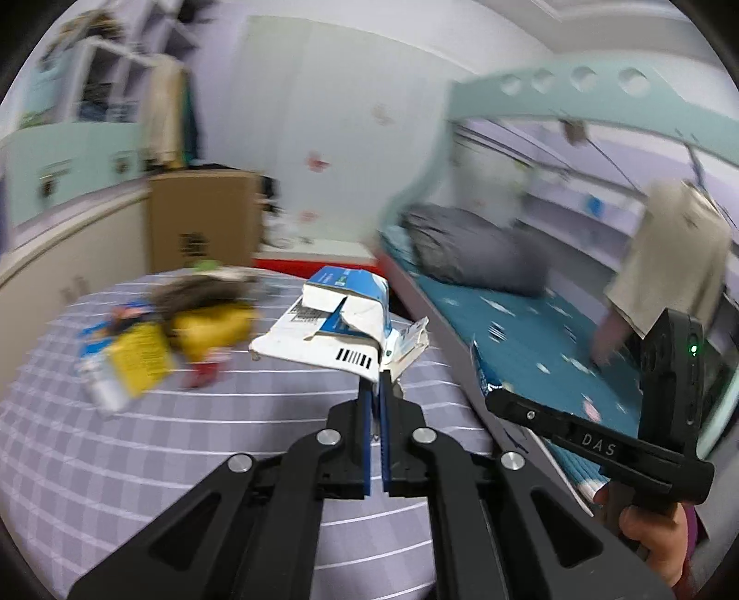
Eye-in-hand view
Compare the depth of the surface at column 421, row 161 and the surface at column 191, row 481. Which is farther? It would be the surface at column 421, row 161.
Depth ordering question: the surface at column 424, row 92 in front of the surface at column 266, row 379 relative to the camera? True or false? False
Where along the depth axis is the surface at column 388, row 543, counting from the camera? About 15.2 cm.
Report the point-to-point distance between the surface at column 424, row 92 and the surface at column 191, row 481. I get 206.6 cm.
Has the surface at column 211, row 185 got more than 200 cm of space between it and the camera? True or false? False
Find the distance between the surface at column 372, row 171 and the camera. I'd say 166.1 cm.
